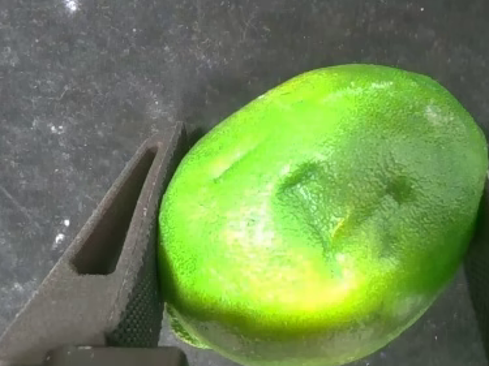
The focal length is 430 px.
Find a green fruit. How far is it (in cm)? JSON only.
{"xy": [321, 206], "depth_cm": 7.8}
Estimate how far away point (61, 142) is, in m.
0.125
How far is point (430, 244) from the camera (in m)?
0.086
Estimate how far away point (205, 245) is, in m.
0.081
